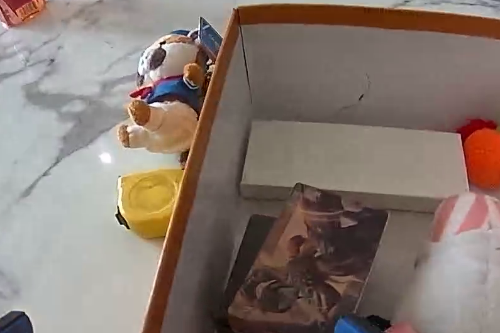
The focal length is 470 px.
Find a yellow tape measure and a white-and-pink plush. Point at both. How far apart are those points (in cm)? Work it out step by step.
Yellow tape measure: at (150, 199), depth ≈ 32.5 cm
White-and-pink plush: at (477, 271), depth ≈ 19.2 cm
Offset in the image plane ≈ 16.7 cm
Depth offset = 32.5 - 19.2 = 13.3 cm
Straight-line distance = √(offset in the image plane² + depth offset²) = √(16.7² + 13.3²) = 21.3 cm
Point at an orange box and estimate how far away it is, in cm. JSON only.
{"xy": [374, 15], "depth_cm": 26.2}
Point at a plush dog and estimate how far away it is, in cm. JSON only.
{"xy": [168, 96], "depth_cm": 34.3}
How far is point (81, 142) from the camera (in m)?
0.407
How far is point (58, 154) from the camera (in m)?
0.404
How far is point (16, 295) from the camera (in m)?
0.323
